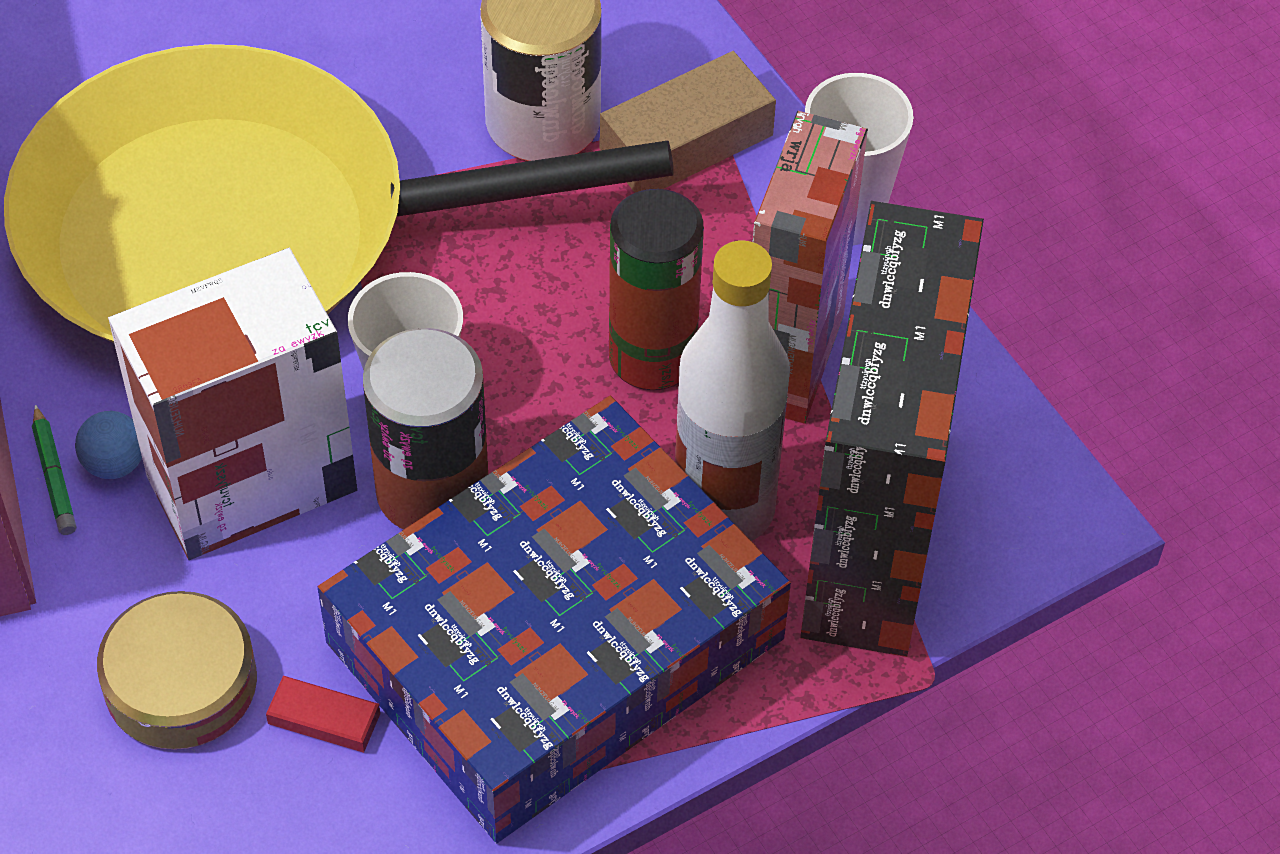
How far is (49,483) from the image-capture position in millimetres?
1609

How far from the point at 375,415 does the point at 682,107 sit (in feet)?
1.124

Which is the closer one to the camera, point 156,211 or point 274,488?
point 274,488

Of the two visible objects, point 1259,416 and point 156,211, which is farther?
point 1259,416

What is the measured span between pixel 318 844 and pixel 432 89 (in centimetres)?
53.7

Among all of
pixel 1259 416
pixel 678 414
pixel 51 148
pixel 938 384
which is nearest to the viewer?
pixel 938 384

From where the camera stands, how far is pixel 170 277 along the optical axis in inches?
66.88

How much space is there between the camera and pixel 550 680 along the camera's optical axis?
147.7 centimetres

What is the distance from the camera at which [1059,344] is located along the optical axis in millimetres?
2749

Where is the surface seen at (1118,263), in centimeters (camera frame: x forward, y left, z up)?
(280.7, -48.6, 16.6)

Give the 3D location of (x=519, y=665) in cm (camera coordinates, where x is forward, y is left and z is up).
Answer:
(148.2, 6.5, -12.8)

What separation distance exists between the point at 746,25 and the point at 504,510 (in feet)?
5.027

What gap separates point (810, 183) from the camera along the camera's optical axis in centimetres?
152.4

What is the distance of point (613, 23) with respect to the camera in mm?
1827

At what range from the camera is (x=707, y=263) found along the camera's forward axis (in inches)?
67.57

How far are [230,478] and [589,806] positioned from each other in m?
0.272

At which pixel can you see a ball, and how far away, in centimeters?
[108,445], 159.2 centimeters

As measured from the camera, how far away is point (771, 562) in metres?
1.521
